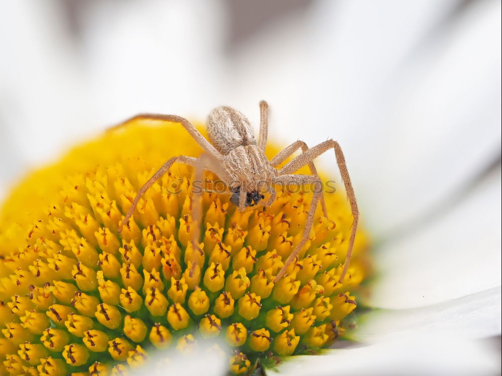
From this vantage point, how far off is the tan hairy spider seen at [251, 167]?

The camera sees the tan hairy spider seen at [251, 167] at a depth of 0.037 m.

